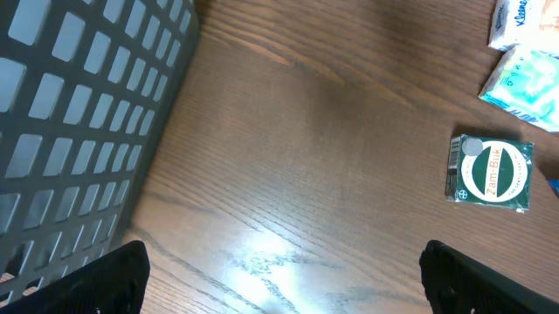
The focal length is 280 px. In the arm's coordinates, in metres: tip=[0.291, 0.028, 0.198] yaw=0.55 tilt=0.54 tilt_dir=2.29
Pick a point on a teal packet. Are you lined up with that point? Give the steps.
Teal packet: pixel (521, 88)
Going straight down, the gripper lands at: (300, 204)
Error right in the image ≈ 0.199 m
Error up in the image ≈ 0.110 m
Image right, in the arm's axes = (cos(yaw), sin(yaw)) = (cos(0.55), sin(0.55)) = (0.853, 0.523)
Image up, in the arm's axes = (-sin(yaw), cos(yaw)) = (-0.523, 0.853)
Move = error right * image right + error up * image up = 0.199 * (0.853, 0.523) + 0.110 * (-0.523, 0.853) = (0.112, 0.198) m
Target = tip + move = (0.291, 0.028) + (0.112, 0.198) = (0.403, 0.226) m
Length of the move = sqrt(0.112^2 + 0.198^2) = 0.227 m
Lined up (within 0.02 m)? 0.227 >= 0.02, so no
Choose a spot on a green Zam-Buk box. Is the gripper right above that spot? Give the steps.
Green Zam-Buk box: pixel (490, 161)
Going straight down, the gripper lands at: (300, 204)
Error right in the image ≈ 0.173 m
Error up in the image ≈ 0.044 m
Image right, in the arm's axes = (cos(yaw), sin(yaw)) = (cos(0.55), sin(0.55)) = (0.853, 0.523)
Image up, in the arm's axes = (-sin(yaw), cos(yaw)) = (-0.523, 0.853)
Move = error right * image right + error up * image up = 0.173 * (0.853, 0.523) + 0.044 * (-0.523, 0.853) = (0.125, 0.128) m
Target = tip + move = (0.291, 0.028) + (0.125, 0.128) = (0.416, 0.156) m
Length of the move = sqrt(0.125^2 + 0.128^2) = 0.179 m
Lined up (within 0.02 m)? 0.179 >= 0.02, so no
